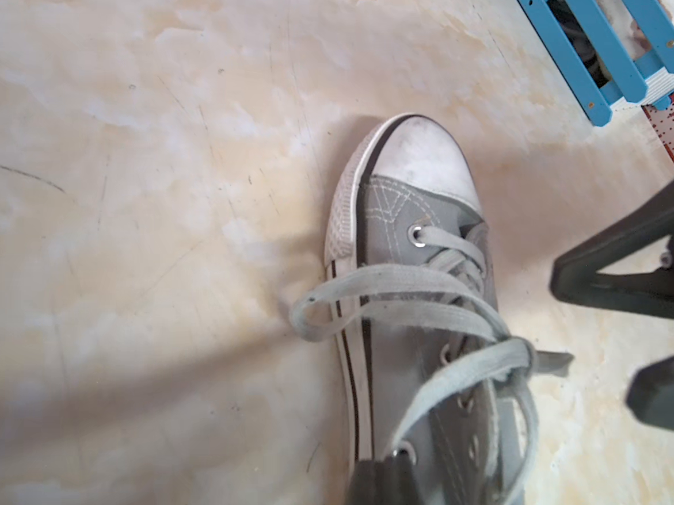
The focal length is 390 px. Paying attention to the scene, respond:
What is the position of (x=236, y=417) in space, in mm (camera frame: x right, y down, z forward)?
(-34, 54, 138)

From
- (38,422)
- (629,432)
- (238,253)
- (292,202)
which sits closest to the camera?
(38,422)

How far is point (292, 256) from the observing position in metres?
0.173

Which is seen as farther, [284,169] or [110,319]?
[284,169]

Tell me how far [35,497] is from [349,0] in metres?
0.290

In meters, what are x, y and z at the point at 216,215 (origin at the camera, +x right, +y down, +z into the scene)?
(-0.047, -0.014, 0.164)

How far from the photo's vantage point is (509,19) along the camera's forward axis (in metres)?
0.409

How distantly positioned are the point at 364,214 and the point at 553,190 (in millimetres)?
231

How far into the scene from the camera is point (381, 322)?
0.138 m

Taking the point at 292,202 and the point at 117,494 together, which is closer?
the point at 117,494

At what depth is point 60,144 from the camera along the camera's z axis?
149 millimetres

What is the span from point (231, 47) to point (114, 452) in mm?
174

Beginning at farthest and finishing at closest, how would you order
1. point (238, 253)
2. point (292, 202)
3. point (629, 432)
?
point (629, 432) > point (292, 202) > point (238, 253)

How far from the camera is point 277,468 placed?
13.7 centimetres

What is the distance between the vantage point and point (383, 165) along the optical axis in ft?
0.562

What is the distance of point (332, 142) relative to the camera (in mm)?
211

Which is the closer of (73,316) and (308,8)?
(73,316)

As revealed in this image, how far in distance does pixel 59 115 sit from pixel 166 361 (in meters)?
0.092

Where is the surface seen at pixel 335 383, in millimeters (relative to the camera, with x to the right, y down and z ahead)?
(1, 50, 159)

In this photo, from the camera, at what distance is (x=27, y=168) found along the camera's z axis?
141 mm

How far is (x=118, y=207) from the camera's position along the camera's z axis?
14.9 centimetres

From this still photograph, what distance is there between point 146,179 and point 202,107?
0.044 m

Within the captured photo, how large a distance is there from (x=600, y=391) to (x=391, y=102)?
0.741ft
